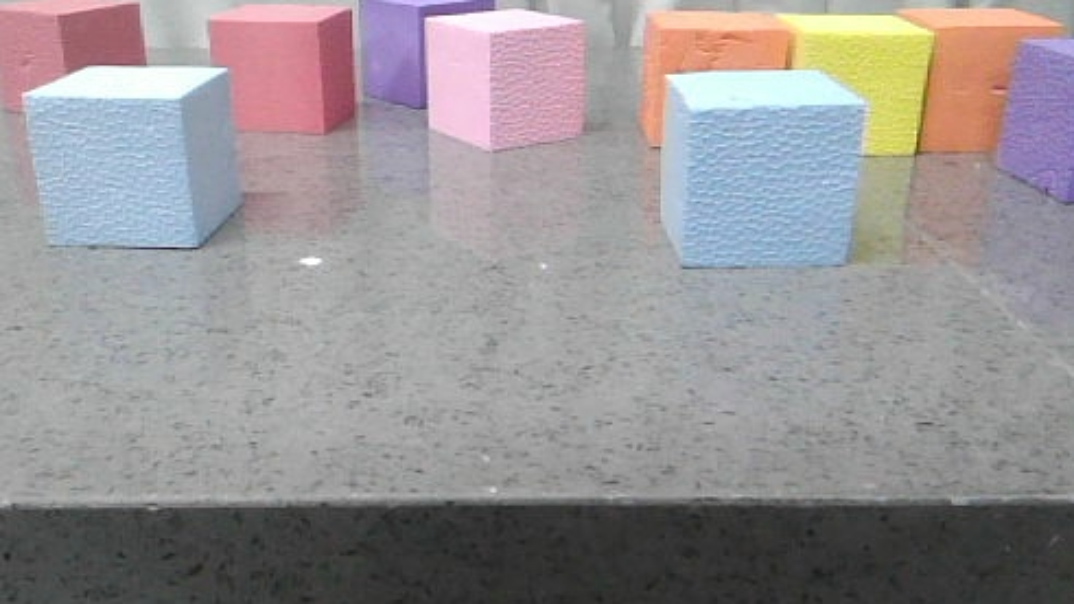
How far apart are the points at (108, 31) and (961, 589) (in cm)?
54.5
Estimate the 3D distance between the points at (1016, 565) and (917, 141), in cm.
32.3
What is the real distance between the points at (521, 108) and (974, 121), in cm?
22.3
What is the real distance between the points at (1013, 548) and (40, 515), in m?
0.234
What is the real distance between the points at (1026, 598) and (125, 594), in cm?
22.2
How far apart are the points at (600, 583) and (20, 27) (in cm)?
51.1
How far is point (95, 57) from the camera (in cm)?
61.6
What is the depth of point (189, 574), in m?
0.263
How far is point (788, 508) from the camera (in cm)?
25.6
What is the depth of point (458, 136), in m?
0.568
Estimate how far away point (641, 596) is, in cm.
26.5
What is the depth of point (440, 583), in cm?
26.4
